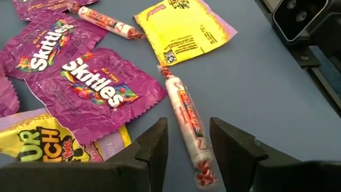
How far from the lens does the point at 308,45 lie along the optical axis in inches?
6.08

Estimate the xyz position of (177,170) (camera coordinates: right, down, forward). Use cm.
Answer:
(0.3, 4.5, 10.6)

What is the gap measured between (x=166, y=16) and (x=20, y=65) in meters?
0.135

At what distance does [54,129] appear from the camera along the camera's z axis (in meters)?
0.102

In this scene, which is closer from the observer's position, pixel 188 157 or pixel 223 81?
pixel 188 157

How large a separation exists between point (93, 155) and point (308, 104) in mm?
159

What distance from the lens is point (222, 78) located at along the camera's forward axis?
0.145 meters

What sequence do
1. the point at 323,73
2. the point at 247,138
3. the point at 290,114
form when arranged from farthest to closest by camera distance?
1. the point at 323,73
2. the point at 290,114
3. the point at 247,138

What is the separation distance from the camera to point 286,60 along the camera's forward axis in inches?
6.28

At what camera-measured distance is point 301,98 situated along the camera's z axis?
0.451 ft

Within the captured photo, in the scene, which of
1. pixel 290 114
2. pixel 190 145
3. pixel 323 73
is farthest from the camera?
pixel 323 73

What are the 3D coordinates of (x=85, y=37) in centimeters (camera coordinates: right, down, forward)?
(-8.1, -5.7, 16.1)

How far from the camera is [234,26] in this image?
0.595 feet

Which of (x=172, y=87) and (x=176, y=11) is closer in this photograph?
(x=172, y=87)

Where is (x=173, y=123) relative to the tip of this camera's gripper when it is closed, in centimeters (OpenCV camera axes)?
(-0.9, -0.1, 1.2)

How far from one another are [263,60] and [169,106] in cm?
10.0

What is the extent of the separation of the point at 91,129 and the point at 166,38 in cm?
10.3

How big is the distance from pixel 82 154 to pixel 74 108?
0.103 feet

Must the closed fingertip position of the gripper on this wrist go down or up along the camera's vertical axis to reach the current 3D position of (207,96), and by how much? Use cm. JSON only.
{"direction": "up", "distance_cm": 2.0}

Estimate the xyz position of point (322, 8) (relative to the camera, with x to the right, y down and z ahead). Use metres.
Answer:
(0.114, -0.067, 0.129)

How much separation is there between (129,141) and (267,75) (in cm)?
12.5

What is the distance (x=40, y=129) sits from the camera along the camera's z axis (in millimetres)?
98

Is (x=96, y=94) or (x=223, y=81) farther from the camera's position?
(x=223, y=81)

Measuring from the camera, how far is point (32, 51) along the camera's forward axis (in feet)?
0.485

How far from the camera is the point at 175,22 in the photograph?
0.168 m

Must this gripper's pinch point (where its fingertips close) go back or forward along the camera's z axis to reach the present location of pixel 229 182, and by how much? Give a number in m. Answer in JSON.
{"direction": "back", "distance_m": 0.031}

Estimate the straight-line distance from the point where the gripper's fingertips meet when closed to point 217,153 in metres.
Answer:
0.026
